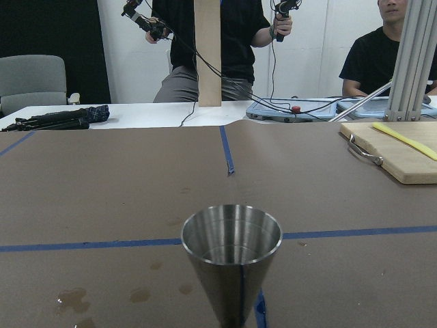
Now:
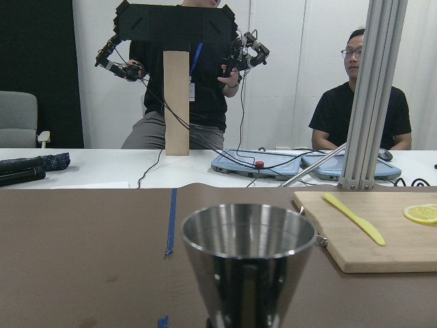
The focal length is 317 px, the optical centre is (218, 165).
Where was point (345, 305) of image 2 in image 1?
[408, 207]
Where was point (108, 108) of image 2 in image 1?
[133, 69]
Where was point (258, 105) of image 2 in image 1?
[283, 59]
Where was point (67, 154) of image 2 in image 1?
[106, 106]
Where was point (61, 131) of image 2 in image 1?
[88, 93]
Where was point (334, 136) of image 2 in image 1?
[365, 84]
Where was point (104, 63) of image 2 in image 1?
[130, 13]
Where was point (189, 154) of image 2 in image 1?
[221, 105]
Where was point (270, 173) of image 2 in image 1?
[307, 118]
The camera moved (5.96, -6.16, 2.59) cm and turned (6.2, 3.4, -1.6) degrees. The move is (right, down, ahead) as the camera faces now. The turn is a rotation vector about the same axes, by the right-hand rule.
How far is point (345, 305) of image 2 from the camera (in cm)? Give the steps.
In image 1: (408, 207)
Lens distortion: small
With the camera's turn undone = (408, 207) rotated by (-6.2, -3.4, 1.6) degrees = (385, 246)
Parallax in y = 246 - 305 = -59 px
Pixels from centre = 246 - 165 = 81 px
Depth = (focal length × move down - pixels from centre × move ahead) / parallax = (317 × (-6.16) - 81 × 2.59) / (-59) = (-1952.72 - 209.79) / (-59) = -2162.51 / (-59) = 36.7 cm
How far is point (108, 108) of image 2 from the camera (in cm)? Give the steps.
In image 1: (133, 69)
Lens distortion: small
With the camera's turn undone = (133, 69) rotated by (-6.2, -3.4, 1.6) degrees = (117, 102)
Parallax in x = 117 - 108 = 9 px, too small to triangulate
Estimated depth ≈ 242.7 cm
